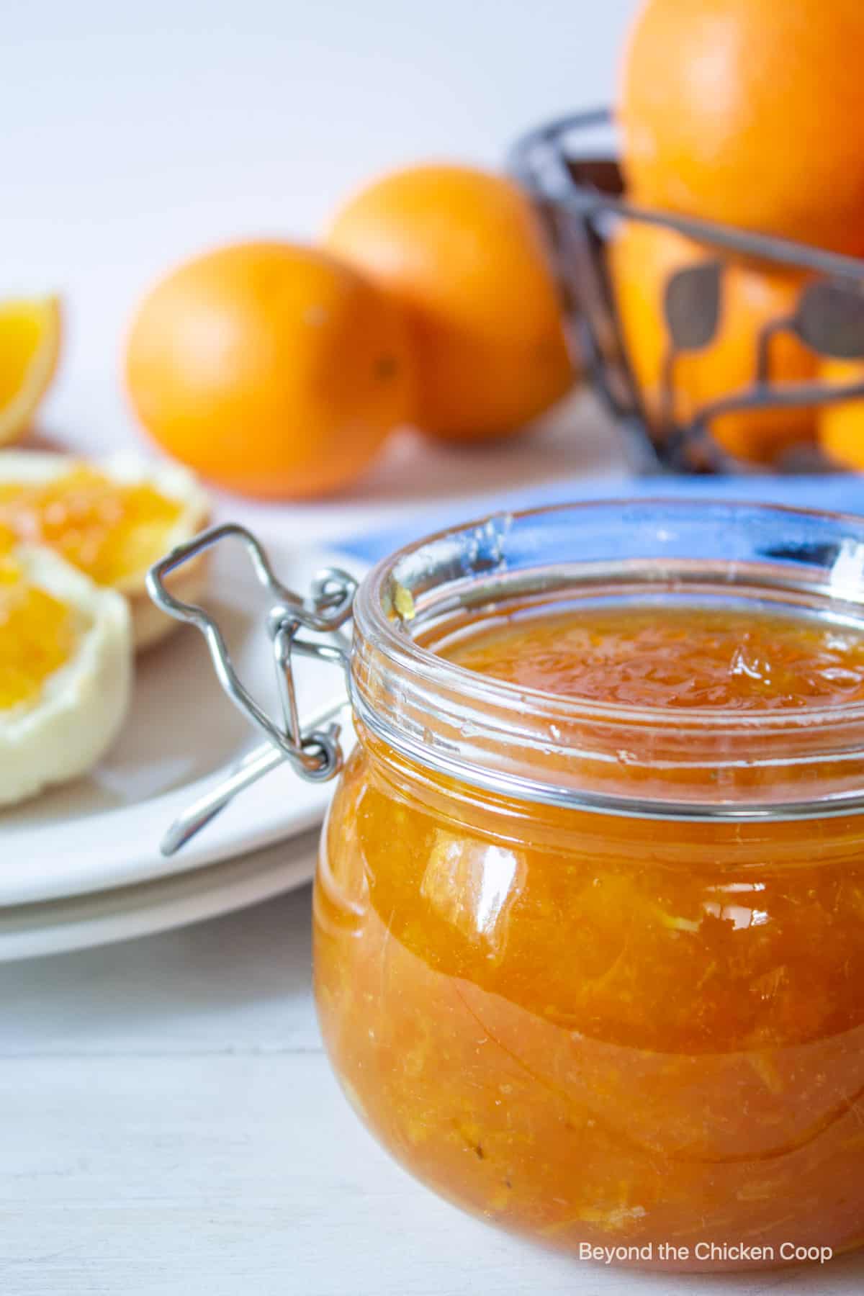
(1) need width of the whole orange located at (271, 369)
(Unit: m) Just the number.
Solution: 0.078
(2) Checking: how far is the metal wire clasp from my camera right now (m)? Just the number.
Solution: 0.332
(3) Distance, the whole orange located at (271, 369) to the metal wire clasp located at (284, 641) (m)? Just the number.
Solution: 0.242
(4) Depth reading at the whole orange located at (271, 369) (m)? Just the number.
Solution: 0.562
